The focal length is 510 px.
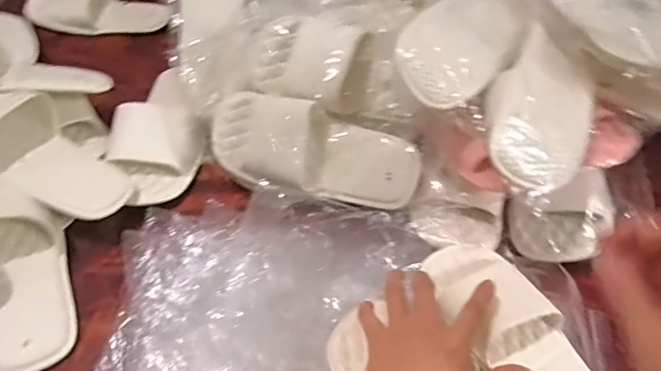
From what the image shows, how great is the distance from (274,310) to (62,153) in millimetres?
309

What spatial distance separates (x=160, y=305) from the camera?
485 millimetres

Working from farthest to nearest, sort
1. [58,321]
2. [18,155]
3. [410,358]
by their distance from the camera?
[18,155]
[58,321]
[410,358]

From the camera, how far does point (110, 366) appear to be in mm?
442

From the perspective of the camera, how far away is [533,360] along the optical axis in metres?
0.48

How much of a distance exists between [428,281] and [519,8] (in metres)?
0.31

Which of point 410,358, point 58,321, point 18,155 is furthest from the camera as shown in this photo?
point 18,155

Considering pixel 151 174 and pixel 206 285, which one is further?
pixel 151 174

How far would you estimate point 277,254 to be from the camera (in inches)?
20.94

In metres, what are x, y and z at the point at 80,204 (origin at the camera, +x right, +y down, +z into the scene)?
(-0.267, 0.021, 0.542)

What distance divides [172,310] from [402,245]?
250 mm

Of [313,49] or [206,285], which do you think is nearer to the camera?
[206,285]

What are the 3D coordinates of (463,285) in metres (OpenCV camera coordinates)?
(0.137, 0.103, 0.526)

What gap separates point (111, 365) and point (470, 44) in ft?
1.48

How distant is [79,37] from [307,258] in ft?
1.79

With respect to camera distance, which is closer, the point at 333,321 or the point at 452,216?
the point at 333,321

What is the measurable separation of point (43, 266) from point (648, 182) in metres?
0.67

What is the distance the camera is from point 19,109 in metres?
0.54

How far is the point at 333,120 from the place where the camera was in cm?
58.0

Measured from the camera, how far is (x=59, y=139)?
594 millimetres

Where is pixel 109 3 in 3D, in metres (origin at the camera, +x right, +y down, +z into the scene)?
(-0.363, -0.299, 0.835)

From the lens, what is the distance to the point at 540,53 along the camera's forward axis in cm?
51.1

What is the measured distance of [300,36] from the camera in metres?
0.57
